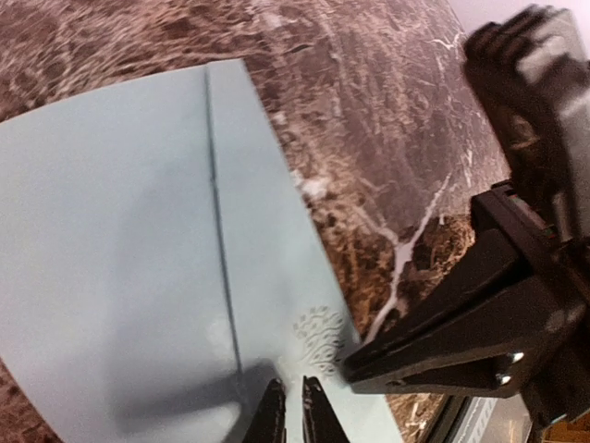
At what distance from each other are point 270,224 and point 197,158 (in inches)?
1.31

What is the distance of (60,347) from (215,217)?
2.35 inches

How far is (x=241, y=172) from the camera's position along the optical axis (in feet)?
0.343

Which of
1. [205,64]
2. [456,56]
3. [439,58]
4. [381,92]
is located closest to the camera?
[205,64]

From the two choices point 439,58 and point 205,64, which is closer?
point 205,64

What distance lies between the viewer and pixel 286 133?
120 mm

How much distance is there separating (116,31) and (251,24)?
0.058 metres

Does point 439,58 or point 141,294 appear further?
point 439,58

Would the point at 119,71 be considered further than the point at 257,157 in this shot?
No

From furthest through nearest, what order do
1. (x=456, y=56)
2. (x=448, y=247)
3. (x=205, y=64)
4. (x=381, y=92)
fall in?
(x=456, y=56)
(x=448, y=247)
(x=381, y=92)
(x=205, y=64)

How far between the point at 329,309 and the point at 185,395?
0.209ft

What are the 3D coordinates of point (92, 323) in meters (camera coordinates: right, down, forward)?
(-0.053, 0.027, 0.068)

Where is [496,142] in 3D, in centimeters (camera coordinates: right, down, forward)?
(25.8, -10.0, 34.3)

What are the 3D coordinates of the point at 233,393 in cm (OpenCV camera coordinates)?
(-1.9, 5.5, 9.0)

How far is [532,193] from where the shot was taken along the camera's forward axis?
0.070 m

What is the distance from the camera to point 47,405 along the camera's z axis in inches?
2.19

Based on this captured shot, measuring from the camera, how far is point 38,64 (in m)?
0.064

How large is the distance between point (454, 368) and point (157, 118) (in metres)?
0.145

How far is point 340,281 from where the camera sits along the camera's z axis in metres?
0.128

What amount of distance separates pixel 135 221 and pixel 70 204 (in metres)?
0.019

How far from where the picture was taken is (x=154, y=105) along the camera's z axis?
3.43 inches

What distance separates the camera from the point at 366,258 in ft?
0.460

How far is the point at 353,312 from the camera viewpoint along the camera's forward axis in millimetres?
130
